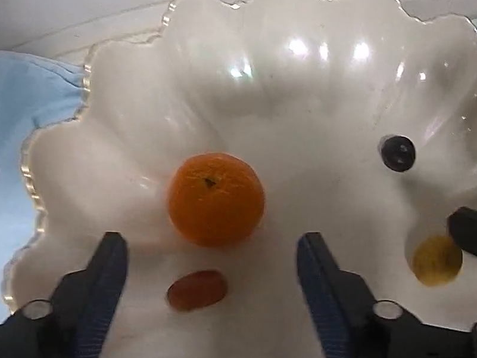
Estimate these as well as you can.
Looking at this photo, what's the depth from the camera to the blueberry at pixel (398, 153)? The camera sees the blueberry at pixel (398, 153) at a depth of 19.2 centimeters.
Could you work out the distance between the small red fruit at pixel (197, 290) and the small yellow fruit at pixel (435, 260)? As the crow flies, the small red fruit at pixel (197, 290) to the small yellow fruit at pixel (435, 260) is 11.4 centimeters.
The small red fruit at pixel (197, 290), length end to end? In real life, the small red fruit at pixel (197, 290) is about 3.0 centimeters long.
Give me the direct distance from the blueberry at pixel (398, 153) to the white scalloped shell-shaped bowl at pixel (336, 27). In the real scene, the blueberry at pixel (398, 153) and the white scalloped shell-shaped bowl at pixel (336, 27) are separated by 8.8 centimeters, point to point.
